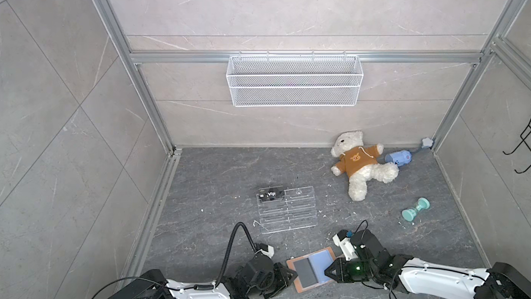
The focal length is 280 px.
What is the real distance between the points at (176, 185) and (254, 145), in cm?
36.7
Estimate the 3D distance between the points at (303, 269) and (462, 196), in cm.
72.2
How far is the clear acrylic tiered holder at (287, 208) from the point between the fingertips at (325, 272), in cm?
24.5
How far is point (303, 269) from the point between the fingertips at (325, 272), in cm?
7.2
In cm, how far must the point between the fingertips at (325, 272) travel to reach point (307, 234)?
15.3
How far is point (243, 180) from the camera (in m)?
1.116
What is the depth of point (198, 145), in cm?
125.5
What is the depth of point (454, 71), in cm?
99.5
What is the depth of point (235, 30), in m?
0.879
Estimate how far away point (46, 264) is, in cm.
65.0
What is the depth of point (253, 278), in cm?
68.0
